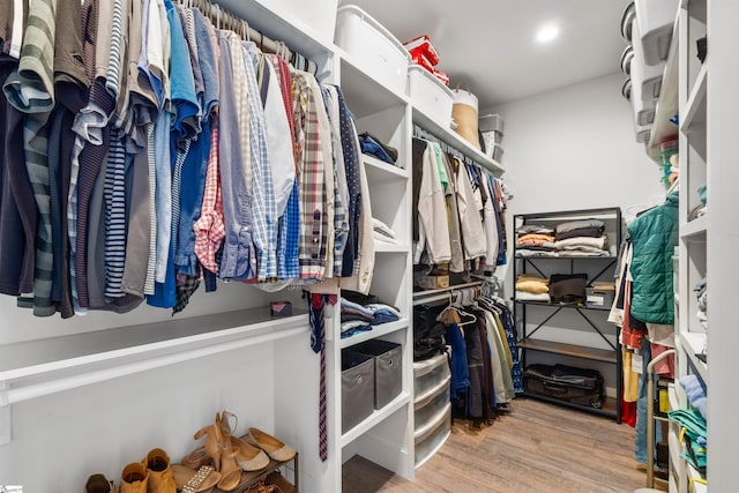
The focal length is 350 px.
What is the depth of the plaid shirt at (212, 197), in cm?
84.1
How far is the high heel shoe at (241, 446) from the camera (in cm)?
132.4
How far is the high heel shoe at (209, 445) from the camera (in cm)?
127.5
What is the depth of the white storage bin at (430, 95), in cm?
202.9
